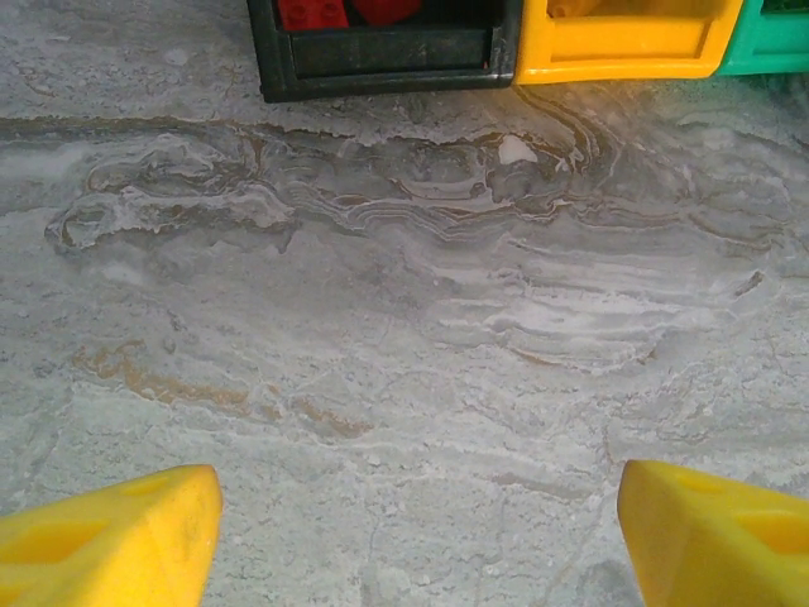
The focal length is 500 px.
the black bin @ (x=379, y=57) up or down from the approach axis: Up.
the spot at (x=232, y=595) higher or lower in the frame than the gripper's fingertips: Lower.
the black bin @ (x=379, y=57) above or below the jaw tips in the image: Above.
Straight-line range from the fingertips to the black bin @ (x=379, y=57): 8 in.
